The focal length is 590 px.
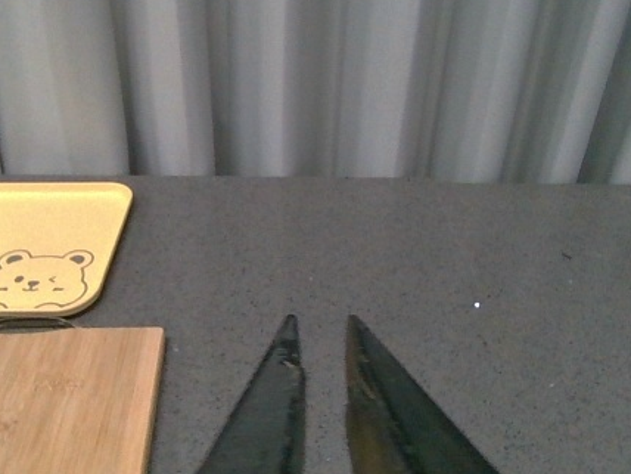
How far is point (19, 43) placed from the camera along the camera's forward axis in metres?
0.627

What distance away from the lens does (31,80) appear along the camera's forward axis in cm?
65.3

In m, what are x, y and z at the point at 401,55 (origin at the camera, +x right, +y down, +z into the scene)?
(0.099, -0.210, 0.679)

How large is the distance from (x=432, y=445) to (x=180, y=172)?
712 millimetres

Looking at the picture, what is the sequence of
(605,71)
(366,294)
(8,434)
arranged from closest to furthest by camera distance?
(8,434)
(366,294)
(605,71)

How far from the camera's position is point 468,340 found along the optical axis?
1.688 ft

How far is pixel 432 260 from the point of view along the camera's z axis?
0.608 meters

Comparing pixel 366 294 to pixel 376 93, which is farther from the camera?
pixel 376 93

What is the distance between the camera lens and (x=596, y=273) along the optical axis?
60.3 cm

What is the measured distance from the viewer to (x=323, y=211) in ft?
2.240

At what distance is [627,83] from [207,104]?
0.509 metres

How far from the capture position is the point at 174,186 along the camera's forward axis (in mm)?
720

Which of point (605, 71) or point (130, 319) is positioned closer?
point (130, 319)

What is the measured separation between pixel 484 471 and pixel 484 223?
62.8cm

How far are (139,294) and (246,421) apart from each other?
0.496 meters

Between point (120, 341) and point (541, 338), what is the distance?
35.2cm

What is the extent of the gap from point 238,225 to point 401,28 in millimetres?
288

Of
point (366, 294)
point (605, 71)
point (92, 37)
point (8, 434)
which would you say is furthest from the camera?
point (605, 71)

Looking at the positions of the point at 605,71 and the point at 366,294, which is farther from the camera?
the point at 605,71

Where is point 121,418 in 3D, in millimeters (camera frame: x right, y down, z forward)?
(-134, 125, 402)

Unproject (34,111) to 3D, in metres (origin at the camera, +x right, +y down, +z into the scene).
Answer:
(-0.342, -0.152, 0.677)

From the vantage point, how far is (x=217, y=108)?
0.733m

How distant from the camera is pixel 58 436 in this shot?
0.388 metres
